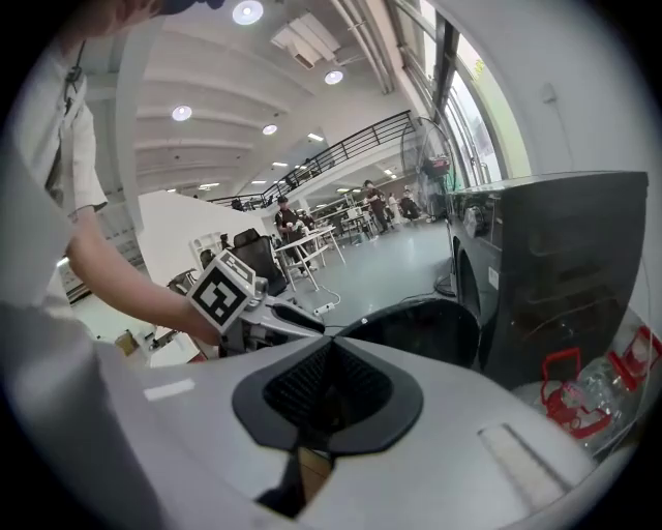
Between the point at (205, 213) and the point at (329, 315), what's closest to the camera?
The point at (329, 315) is closer.
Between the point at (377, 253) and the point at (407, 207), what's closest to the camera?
The point at (377, 253) is closer.
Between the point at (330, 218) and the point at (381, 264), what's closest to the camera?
The point at (381, 264) is closer.
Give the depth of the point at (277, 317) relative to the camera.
Approximately 0.21 m.
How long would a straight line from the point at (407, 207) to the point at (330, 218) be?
Looks like 2.33 m.
